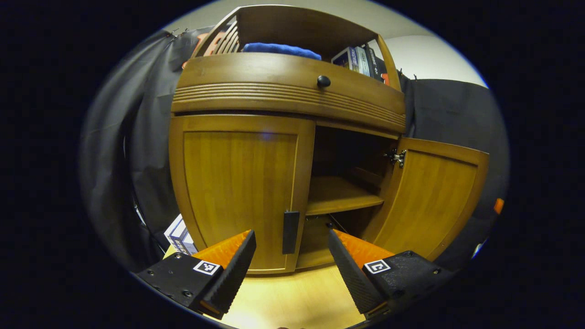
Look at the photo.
1. What distance is the point seen at (179, 234) from the camera at? In cm, please. Round it. Say it as you would aloud.
Twenty-six centimetres.
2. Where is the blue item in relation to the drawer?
The blue item is in the open compartment above the drawer.
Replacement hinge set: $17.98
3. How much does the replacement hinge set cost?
$17.98
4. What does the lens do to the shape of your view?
It gives a round fisheye view, with curved distortion and black corners.
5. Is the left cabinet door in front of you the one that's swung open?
No, the left door is closed; it's the right one that's open.
6. Checking: how far is the wooden shoe cabinet seen at (283, 92) from my camera right now? In cm, please. Round it. Say it as you would aloud.
Twenty-one centimetres.
